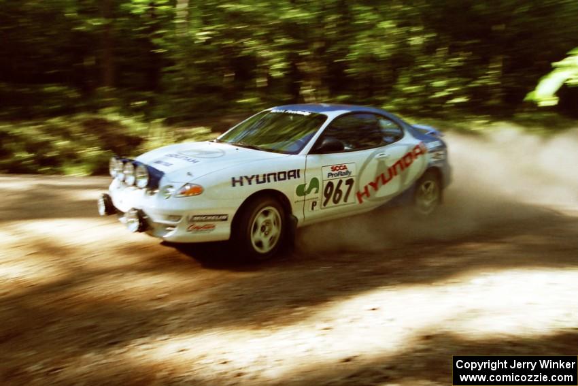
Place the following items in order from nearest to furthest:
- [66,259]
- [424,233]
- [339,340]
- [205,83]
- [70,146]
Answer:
[339,340] → [66,259] → [424,233] → [70,146] → [205,83]

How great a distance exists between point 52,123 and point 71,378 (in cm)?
1197

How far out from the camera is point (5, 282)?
19.1 feet

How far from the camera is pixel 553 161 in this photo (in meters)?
13.7

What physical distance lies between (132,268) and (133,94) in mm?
11750

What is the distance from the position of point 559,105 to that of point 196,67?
1037cm

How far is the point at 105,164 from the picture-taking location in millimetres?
13570

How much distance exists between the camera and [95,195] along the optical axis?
31.8 ft

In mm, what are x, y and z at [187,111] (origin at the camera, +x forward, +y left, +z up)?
(16281, 2806, 2252)

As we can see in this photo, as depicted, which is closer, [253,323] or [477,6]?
[253,323]

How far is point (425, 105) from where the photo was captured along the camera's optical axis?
15.7m

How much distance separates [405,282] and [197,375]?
2.47m

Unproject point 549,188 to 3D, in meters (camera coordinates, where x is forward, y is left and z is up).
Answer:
(11.75, -5.19, 0.09)

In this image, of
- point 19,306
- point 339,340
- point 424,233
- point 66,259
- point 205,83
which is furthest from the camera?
point 205,83

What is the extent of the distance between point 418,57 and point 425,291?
11451mm

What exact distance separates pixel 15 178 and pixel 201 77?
687cm

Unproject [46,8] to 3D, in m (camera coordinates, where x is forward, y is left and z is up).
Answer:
(16.56, 6.81, 5.17)

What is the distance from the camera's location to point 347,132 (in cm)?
736

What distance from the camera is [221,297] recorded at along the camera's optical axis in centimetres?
532

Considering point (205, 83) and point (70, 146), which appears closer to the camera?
point (70, 146)

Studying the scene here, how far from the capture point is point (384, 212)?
828cm

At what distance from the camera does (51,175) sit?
1191 cm

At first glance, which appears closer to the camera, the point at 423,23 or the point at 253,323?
the point at 253,323
